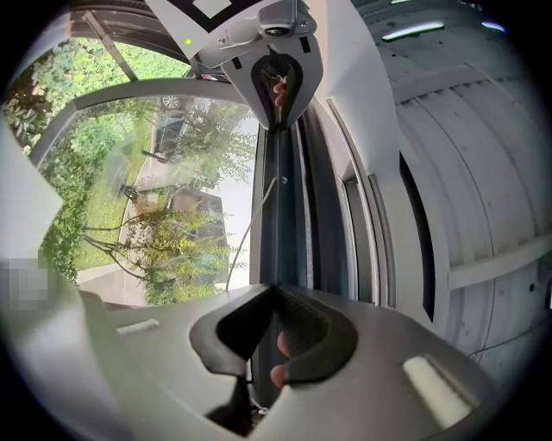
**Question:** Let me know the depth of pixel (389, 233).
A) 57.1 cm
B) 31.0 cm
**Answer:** A) 57.1 cm

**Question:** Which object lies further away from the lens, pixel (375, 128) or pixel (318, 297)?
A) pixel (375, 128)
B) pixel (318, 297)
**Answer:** A) pixel (375, 128)

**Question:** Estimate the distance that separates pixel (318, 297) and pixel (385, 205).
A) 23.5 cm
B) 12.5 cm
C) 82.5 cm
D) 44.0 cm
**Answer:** C) 82.5 cm

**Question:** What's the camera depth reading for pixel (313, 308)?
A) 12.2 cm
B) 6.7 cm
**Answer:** B) 6.7 cm

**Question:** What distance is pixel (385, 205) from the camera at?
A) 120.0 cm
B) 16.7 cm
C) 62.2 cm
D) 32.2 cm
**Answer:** C) 62.2 cm

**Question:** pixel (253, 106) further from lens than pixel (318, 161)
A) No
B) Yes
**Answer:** A) No

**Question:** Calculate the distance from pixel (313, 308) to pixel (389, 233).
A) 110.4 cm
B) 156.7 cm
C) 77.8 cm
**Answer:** C) 77.8 cm

